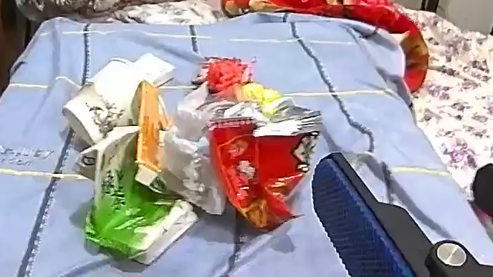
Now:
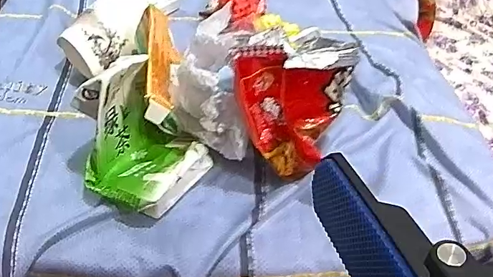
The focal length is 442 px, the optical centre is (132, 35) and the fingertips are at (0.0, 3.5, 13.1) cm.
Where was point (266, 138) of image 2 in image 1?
[243, 196]
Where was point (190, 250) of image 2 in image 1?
out of view
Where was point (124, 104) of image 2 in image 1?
[118, 168]
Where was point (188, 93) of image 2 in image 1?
[172, 158]
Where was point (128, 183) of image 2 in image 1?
[122, 235]
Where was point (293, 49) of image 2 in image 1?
[266, 118]
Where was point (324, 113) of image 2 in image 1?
[294, 172]
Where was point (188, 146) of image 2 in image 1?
[173, 203]
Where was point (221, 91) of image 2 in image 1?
[201, 156]
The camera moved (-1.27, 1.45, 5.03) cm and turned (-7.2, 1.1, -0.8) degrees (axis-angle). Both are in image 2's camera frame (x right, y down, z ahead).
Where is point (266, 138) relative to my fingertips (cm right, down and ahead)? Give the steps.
Match in image 1: (243, 196)
Lens distortion: noticeable, but triangulation still works here
With the camera's turn undone = (243, 196) rotated by (7.2, -1.1, 0.8) degrees = (228, 136)
Parallax in x = 228 − 266 = -38 px
Pixels from centre = 228 − 132 = 96 px
Depth = (focal length × move right − pixels from centre × move ahead) / parallax = (442 × (-1.27) − 96 × 5.03) / (-38) = (-561.34 − 482.88) / (-38) = -1044.22 / (-38) = 27.5 cm
Right of the camera ≈ 8.8 cm
Down from the camera ≈ 6.8 cm
From the fingertips = (right, down, depth) − fingertips = (8.8, 6.8, 27.5) − (0.0, 3.5, 13.1) = (8.8, 3.3, 14.4) cm
Is that point where the fingertips would close? no
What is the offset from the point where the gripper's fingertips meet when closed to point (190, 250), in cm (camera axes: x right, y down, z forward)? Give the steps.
Match in image 1: out of view, so can't triangulate
Estimated depth ≈ 24.3 cm
Right of the camera ≈ 3.5 cm
Down from the camera ≈ 13.0 cm
From the fingertips = (right, down, depth) − fingertips = (3.5, 13.0, 24.3) − (0.0, 3.5, 13.1) = (3.5, 9.5, 11.2) cm
Is that point where the fingertips would close? no
